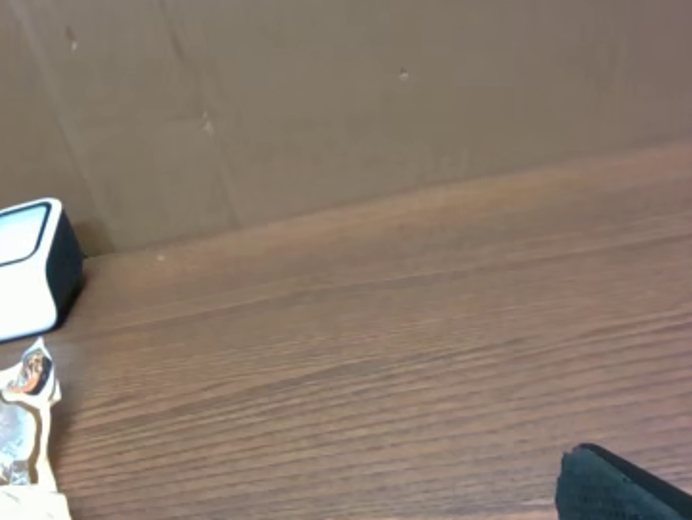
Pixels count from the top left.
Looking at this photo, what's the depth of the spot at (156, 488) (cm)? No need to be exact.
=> 35 cm
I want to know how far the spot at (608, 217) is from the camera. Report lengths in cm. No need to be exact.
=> 50 cm
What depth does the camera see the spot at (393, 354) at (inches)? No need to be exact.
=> 16 in
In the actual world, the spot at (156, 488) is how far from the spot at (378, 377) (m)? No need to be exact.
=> 0.15 m
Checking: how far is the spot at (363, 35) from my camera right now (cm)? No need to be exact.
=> 55 cm
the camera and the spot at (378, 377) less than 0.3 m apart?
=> Nope
